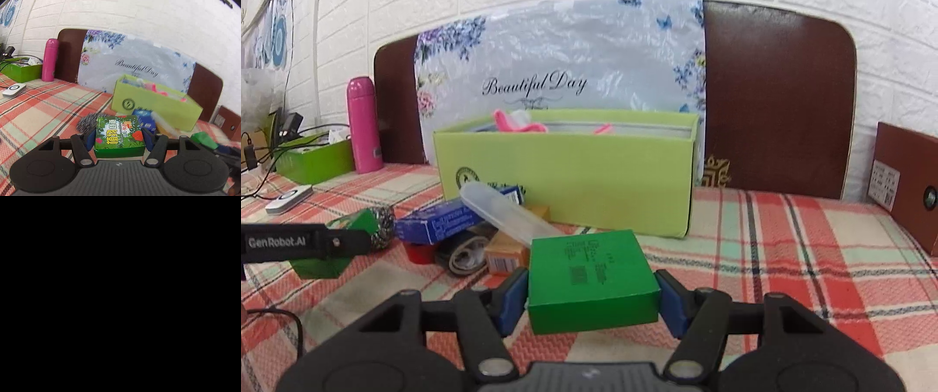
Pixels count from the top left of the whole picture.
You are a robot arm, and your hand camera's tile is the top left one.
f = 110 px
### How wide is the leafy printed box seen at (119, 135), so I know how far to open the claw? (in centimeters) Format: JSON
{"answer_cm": 5.6}

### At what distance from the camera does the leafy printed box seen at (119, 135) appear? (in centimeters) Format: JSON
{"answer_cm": 13.0}

